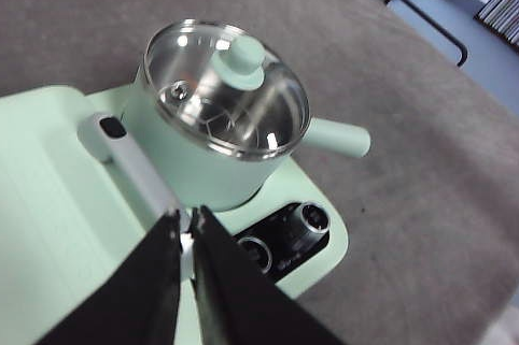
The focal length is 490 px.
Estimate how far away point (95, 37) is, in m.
0.63
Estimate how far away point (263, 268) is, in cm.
39.5
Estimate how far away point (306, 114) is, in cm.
43.7
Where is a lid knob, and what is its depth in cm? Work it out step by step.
Location: (238, 62)
Endpoints: (222, 79), (264, 50)
Size in the image = √((264 − 222)² + (79 − 50)²) = 51 px
Actual size ≈ 4.2 cm
Distance = focal length × actual size / size in the image = 490 × 4.2 / 51 = 40.4 cm
